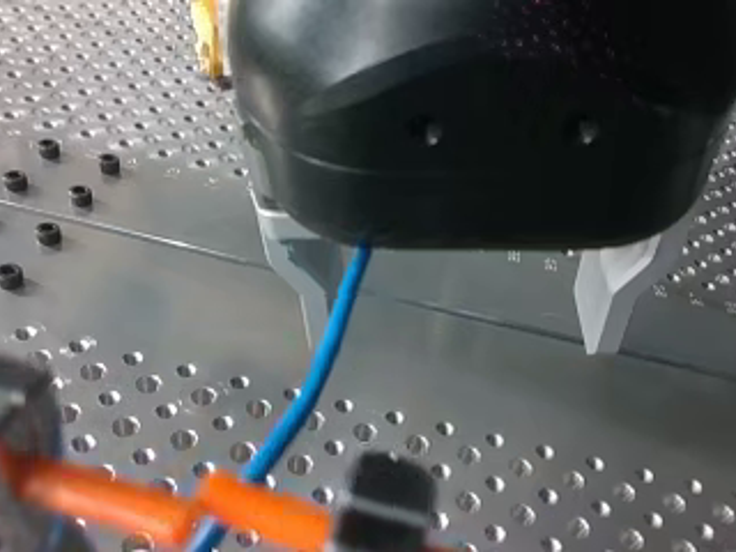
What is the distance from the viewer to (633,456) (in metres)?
0.27

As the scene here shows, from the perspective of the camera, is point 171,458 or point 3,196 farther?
point 3,196

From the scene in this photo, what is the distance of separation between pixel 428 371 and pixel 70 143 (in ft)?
0.72

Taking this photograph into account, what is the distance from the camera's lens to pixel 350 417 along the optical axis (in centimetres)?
26.4

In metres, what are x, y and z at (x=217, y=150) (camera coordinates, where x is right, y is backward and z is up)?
(-0.082, -0.388, 0.068)

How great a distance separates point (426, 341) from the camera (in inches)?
11.92

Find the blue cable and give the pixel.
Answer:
(320, 364)

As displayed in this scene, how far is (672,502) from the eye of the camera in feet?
0.85

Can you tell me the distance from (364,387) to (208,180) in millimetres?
152

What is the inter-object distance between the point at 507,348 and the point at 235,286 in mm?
123

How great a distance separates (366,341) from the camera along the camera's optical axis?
29.7cm

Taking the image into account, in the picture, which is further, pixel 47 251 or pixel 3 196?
pixel 3 196

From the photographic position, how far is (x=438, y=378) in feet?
0.94

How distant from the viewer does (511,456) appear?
261 millimetres

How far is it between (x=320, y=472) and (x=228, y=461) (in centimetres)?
3.1

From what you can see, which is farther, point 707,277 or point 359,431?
point 707,277

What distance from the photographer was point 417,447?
25.9 cm

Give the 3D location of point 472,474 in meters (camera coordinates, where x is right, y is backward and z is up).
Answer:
(0.038, -0.252, -0.073)
